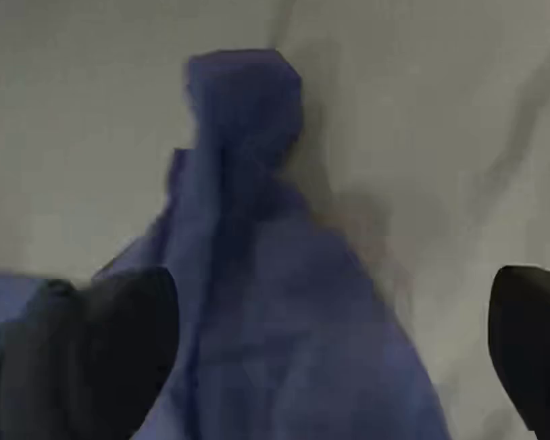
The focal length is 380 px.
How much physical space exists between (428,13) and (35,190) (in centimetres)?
34.0

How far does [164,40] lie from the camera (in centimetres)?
28.8

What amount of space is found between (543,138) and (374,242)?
0.339ft

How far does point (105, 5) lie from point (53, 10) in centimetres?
13.0

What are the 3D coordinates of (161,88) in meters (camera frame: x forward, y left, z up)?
(0.270, 0.087, 0.094)

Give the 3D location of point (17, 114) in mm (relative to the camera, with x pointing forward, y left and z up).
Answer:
(352, 283, 92)

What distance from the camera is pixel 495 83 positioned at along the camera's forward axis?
17.8 cm

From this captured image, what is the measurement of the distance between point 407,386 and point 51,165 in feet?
1.005

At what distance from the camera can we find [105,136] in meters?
0.279

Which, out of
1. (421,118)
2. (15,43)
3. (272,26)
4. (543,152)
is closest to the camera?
(543,152)

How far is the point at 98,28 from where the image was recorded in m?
0.339

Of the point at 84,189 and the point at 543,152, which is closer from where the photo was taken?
the point at 543,152

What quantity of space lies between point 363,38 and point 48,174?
0.275m

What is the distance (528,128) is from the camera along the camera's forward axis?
0.545 feet

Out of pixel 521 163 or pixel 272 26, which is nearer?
pixel 521 163

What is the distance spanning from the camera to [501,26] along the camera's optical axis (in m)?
0.184

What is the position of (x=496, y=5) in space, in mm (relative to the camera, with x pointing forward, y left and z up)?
(188, -141, 130)

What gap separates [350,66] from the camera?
215 millimetres

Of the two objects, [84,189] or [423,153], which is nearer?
[423,153]

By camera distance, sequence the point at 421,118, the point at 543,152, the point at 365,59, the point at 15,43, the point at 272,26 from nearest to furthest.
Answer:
the point at 543,152 < the point at 421,118 < the point at 365,59 < the point at 272,26 < the point at 15,43

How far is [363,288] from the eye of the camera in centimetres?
17.9

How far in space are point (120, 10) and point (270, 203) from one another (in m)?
0.284

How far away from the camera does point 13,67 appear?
40.0 cm
